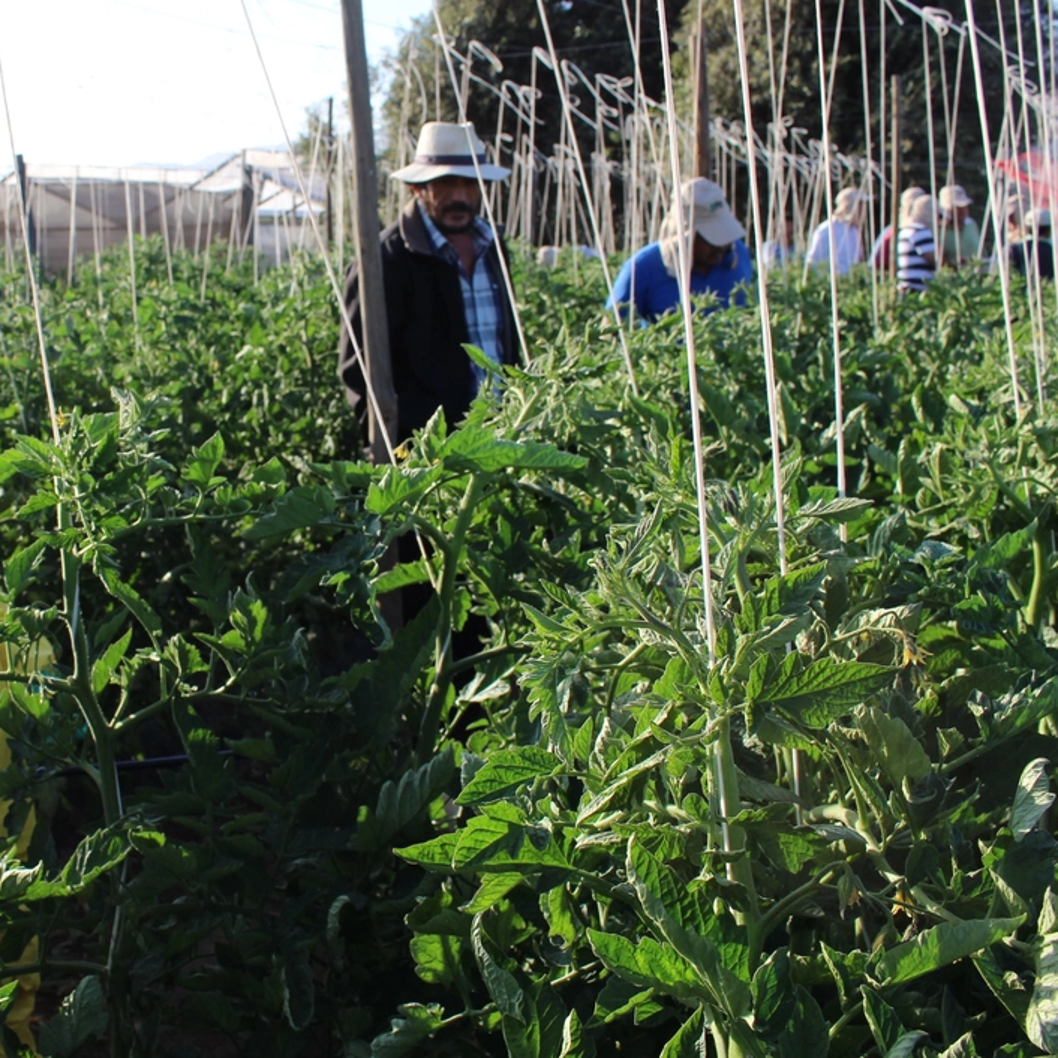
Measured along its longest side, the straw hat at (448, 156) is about thirty-four centimetres.
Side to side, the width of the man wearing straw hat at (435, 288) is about forty-five centimetres.
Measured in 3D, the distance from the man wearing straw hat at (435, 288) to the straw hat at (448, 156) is forty centimetres.
